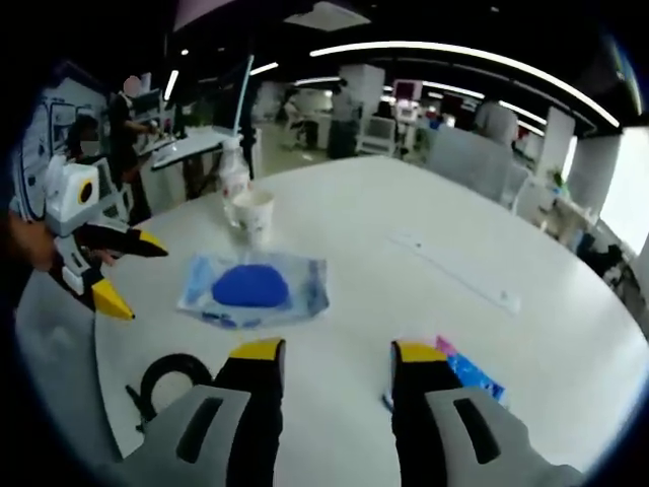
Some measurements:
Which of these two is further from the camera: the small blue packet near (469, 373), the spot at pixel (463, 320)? The spot at pixel (463, 320) is the farther one.
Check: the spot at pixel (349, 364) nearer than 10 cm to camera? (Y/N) N.
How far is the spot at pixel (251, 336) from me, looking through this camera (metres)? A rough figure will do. 0.23 m or so.
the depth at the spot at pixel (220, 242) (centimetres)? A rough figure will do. The spot at pixel (220, 242) sits about 36 cm away.
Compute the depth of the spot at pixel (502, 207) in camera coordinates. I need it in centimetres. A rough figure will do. Maybe 65 cm.
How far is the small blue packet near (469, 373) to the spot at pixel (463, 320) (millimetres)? roughly 94 mm
